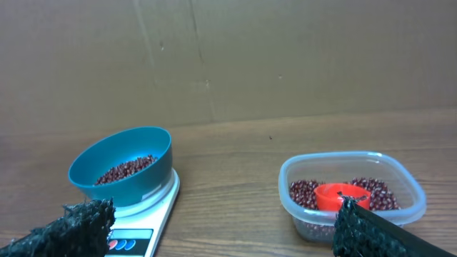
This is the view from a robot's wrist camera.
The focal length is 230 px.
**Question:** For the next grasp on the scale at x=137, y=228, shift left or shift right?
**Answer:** left

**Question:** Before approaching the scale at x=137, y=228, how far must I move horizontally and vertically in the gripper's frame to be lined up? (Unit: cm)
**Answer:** 13.3 left; 20.7 down

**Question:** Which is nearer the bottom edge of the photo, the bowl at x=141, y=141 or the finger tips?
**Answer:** the finger tips

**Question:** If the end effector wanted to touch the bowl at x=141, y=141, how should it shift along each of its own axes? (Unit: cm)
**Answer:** 17.2 left; 14.7 down; 33.6 forward

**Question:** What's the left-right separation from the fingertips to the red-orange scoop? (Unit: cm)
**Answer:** 12.5 right

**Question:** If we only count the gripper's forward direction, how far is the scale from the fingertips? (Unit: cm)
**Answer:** 17.5

